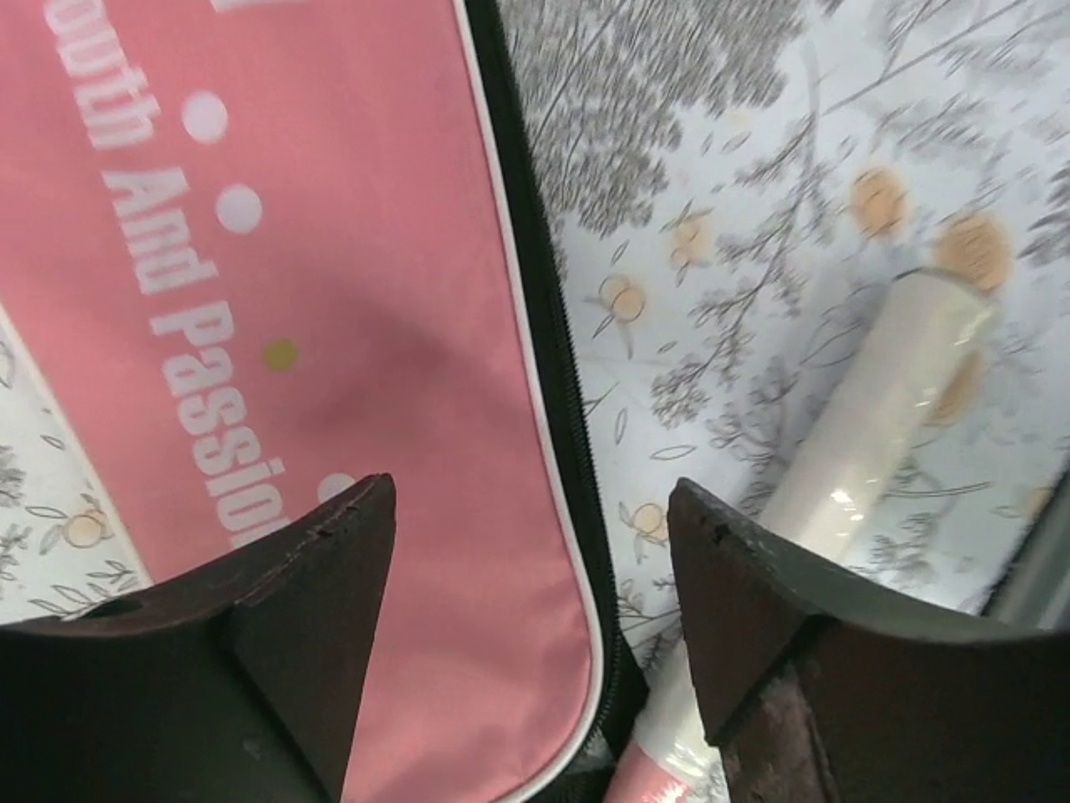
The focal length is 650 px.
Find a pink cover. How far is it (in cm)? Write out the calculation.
Position in the image: (254, 266)
Endpoints: (80, 438), (520, 342)
Span in the image = √((520 - 80)² + (438 - 342)²) = 450 px
Actual span ≈ 11.2 cm
Distance from the camera = focal length × actual span / span in the image = 650 × 11.2 / 450 = 16.2 cm
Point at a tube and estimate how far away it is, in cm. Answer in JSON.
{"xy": [933, 318], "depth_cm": 19.5}
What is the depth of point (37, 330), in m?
0.156
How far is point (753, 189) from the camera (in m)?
0.207
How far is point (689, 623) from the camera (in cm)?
12.9
